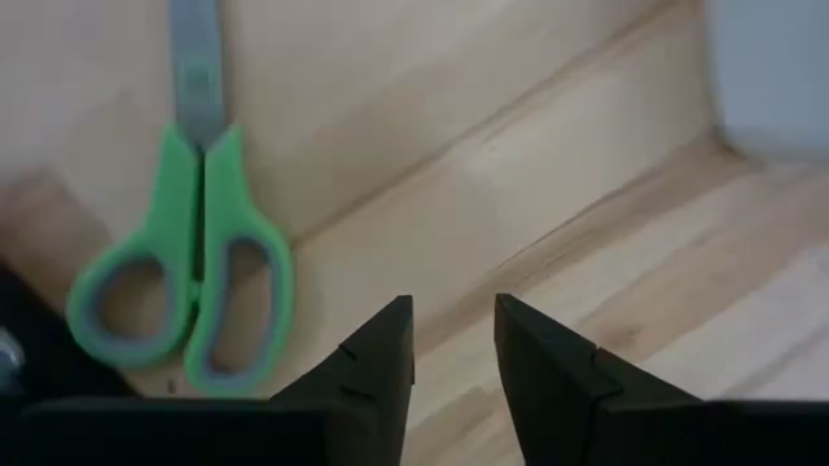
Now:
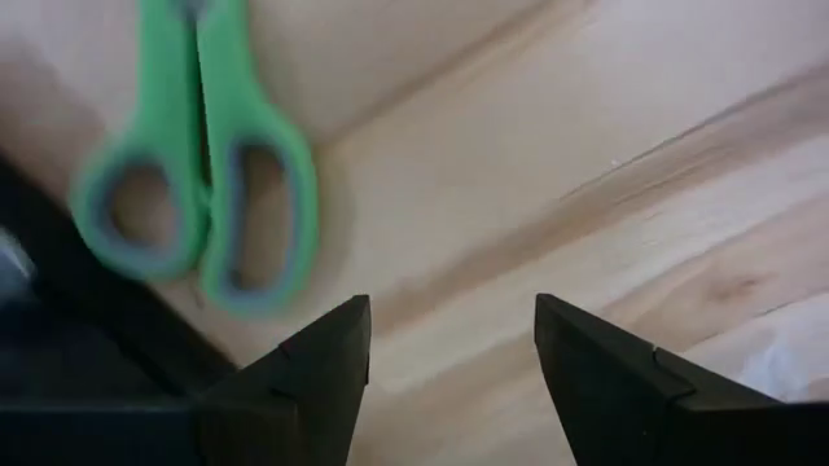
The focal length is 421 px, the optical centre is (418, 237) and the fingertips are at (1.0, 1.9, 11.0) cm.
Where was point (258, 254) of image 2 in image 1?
[236, 337]
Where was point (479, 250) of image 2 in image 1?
[428, 319]
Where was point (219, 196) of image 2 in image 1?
[210, 283]
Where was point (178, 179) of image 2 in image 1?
[173, 268]
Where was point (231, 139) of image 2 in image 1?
[224, 237]
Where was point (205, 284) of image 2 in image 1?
[186, 366]
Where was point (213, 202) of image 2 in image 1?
[203, 290]
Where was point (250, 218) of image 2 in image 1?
[230, 306]
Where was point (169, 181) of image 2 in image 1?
[164, 271]
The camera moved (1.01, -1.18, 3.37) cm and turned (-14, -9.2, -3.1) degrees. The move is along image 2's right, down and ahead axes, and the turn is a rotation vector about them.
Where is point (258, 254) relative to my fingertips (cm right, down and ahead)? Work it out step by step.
Same point in image 1: (236, 337)
Lens distortion: small
Corrected for the turn = (236, 337) rotated by (14, 9.2, 3.1) degrees = (313, 222)
Disparity in x = 313 - 258 = 55 px
Pixels from centre = 313 - 418 = -105 px
Depth = (focal length × move right - pixels from centre × move ahead) / disparity = (421 × 1.01 - (-105) × 3.37) / 55 = (425.21 - (-353.85)) / 55 = 779.06 / 55 = 14.2 cm
Right of the camera = (x - centre x) × depth / focal length = (258 - 418) × 14.2 / 421 = -5.4 cm
Down from the camera = (y - centre y) × depth / focal length = (254 - 237) × 14.2 / 421 = 0.6 cm
From the fingertips = (right, down, depth) - fingertips = (-5.4, 0.6, 14.2) - (1.0, 1.9, 11.0) = (-6.4, -1.3, 3.2) cm
Between the fingers? no
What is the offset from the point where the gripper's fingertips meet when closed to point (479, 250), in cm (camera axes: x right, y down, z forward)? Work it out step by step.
Same point in image 1: (428, 319)
Lens distortion: small
Corrected for the turn = (428, 319) rotated by (14, 9.2, 3.1) degrees = (494, 218)
Disparity in y = 218 - 250 = -32 px
Pixels from centre = 218 - 237 = -19 px
Depth = (focal length × move down - pixels from centre × move ahead) / disparity = (421 × (-1.18) - (-19) × 3.37) / (-32) = (-496.78 - (-64.03)) / (-32) = -432.75 / (-32) = 13.5 cm
Right of the camera = (x - centre x) × depth / focal length = (479 - 418) × 13.5 / 421 = 2.0 cm
Down from the camera = (y - centre y) × depth / focal length = (250 - 237) × 13.5 / 421 = 0.4 cm
From the fingertips = (right, down, depth) - fingertips = (2.0, 0.4, 13.5) - (1.0, 1.9, 11.0) = (1.0, -1.5, 2.5) cm
Between the fingers? no
